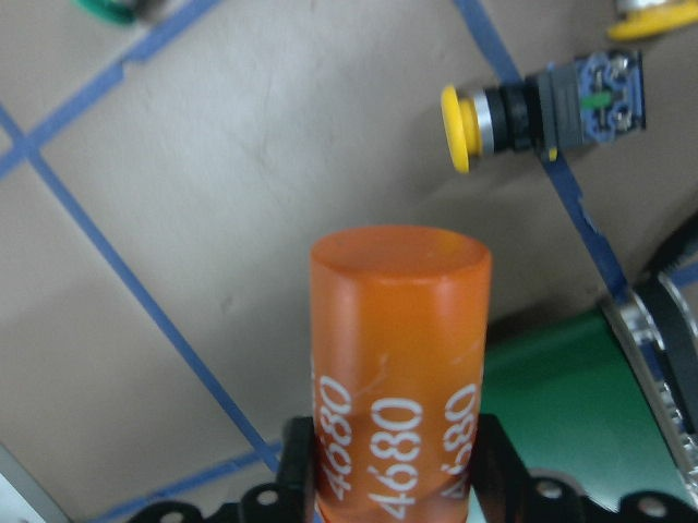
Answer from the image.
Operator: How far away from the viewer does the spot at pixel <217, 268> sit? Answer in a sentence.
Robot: The z-distance from the camera to the spot at pixel <217, 268> is 29.2 cm.
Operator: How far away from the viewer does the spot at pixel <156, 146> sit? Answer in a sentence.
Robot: The z-distance from the camera to the spot at pixel <156, 146> is 27.2 cm.
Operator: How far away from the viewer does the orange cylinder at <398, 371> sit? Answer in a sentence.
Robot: The z-distance from the camera to the orange cylinder at <398, 371> is 11.0 cm.
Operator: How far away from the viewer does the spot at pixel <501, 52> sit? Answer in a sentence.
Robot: The z-distance from the camera to the spot at pixel <501, 52> is 23.1 cm.
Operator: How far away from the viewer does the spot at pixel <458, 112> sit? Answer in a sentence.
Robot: The z-distance from the camera to the spot at pixel <458, 112> is 21.2 cm.
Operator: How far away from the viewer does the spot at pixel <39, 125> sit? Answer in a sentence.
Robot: The z-distance from the camera to the spot at pixel <39, 125> is 27.9 cm.
